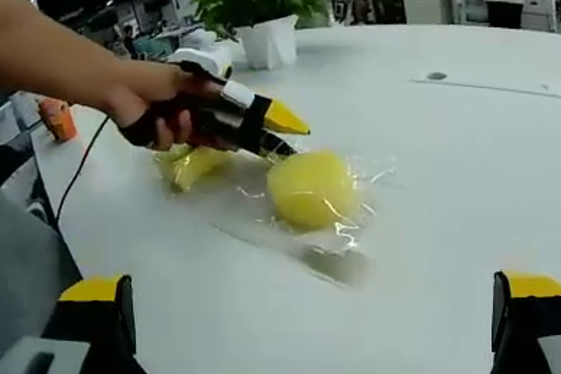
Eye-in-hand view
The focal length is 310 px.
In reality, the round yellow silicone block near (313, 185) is 7 centimeters wide.
